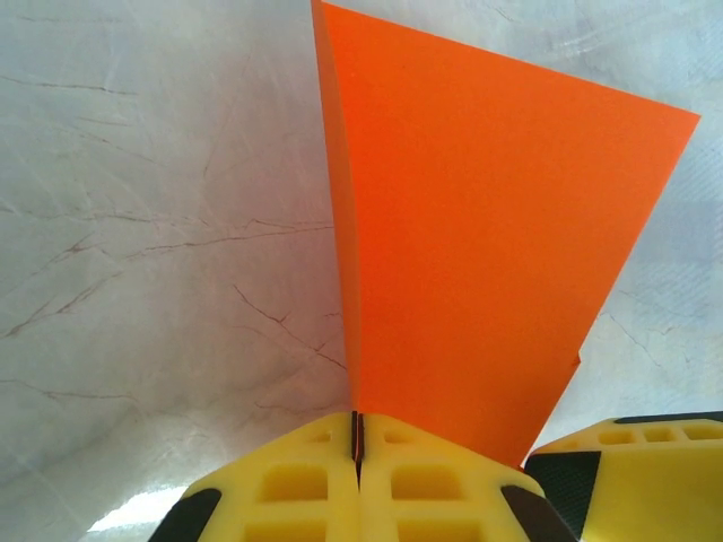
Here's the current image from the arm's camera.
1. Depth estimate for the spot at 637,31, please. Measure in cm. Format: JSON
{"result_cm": 24.3}
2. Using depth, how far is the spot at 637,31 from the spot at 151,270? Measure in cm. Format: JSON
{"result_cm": 28.2}
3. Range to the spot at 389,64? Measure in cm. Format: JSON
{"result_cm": 13.3}
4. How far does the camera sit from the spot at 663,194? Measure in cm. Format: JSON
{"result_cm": 27.8}
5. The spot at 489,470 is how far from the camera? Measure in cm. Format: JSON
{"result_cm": 6.7}
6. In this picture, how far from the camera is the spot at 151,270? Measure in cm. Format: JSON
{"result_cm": 9.7}
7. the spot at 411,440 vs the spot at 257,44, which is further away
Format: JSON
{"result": "spot at 257,44"}
